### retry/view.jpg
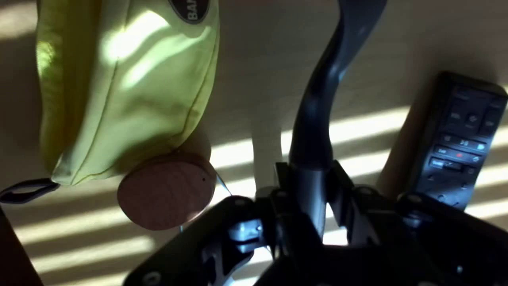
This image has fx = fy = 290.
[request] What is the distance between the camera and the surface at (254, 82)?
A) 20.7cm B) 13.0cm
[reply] A)
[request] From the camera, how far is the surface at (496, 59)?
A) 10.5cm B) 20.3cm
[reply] B)
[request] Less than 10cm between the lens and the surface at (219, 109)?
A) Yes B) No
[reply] B)
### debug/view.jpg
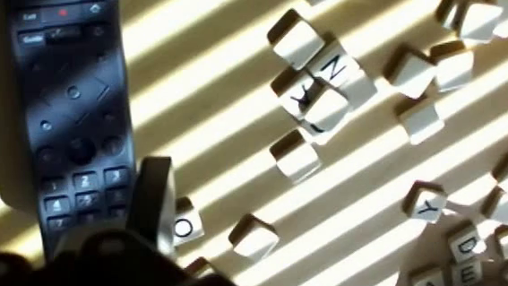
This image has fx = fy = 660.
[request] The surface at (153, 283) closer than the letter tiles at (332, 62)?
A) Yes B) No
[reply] A)
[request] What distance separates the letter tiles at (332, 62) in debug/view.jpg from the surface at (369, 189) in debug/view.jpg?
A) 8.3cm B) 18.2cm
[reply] A)
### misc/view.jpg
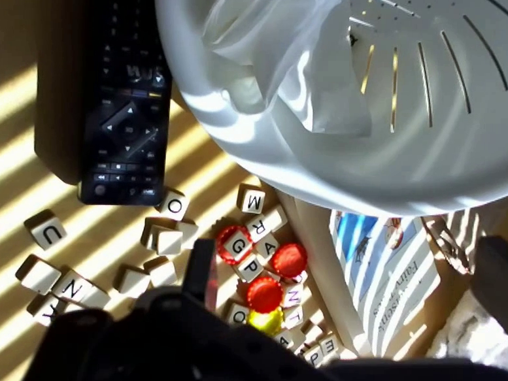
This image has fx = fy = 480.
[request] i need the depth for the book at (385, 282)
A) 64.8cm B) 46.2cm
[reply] B)
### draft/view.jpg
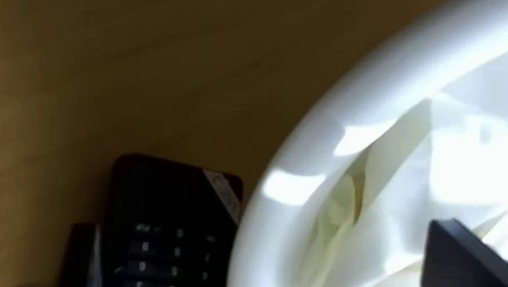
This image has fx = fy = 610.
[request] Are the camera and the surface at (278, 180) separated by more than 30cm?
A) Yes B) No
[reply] B)
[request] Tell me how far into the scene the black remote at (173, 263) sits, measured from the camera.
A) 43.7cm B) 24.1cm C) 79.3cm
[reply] B)
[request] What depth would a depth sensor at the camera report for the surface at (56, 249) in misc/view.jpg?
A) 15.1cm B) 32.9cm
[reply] B)
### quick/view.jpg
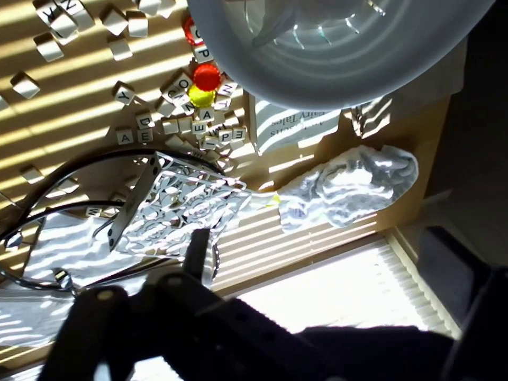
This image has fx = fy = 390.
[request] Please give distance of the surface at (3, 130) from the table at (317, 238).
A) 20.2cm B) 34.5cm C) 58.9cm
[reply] C)
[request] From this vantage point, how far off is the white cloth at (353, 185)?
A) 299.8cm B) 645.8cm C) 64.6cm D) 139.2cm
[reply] C)
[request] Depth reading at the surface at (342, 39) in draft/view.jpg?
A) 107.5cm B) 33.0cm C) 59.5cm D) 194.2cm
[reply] B)
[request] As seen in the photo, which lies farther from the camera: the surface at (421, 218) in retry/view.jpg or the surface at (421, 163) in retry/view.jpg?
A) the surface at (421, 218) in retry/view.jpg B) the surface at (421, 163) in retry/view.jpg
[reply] B)
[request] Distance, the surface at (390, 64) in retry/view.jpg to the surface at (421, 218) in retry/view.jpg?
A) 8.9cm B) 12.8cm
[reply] B)
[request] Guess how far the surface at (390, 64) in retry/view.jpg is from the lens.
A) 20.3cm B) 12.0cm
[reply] A)
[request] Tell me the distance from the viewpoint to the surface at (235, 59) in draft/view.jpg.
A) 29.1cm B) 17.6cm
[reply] A)
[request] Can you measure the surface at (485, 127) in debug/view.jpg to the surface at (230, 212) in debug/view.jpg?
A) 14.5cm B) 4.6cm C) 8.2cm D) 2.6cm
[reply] A)
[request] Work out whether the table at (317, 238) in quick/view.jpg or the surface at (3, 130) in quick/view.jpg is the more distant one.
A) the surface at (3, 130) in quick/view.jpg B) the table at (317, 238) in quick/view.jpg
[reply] B)
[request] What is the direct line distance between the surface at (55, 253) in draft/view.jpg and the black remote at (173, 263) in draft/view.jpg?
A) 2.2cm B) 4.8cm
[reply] B)
